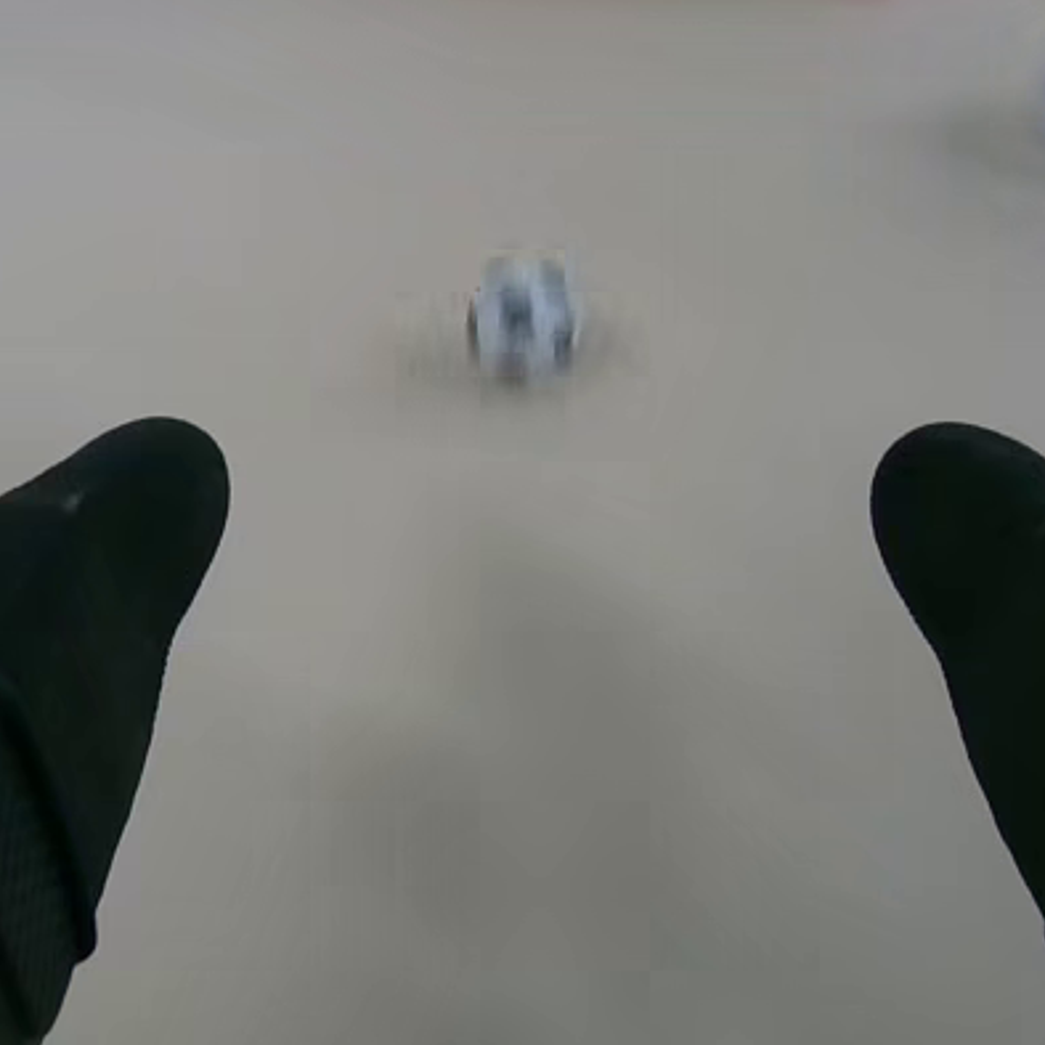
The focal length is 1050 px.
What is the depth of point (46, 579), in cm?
7.0
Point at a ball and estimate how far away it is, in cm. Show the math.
Location: (526, 314)
Edges: (468, 320), (576, 320)
Size in the image = 576 - 468 = 108 px
Physical size ~ 2.3 cm
Depth = focal length * physical size / size in the image = 1050 * 2.3 / 108 = 22.4 cm
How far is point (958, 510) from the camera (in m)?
0.092
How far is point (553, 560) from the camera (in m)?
0.163
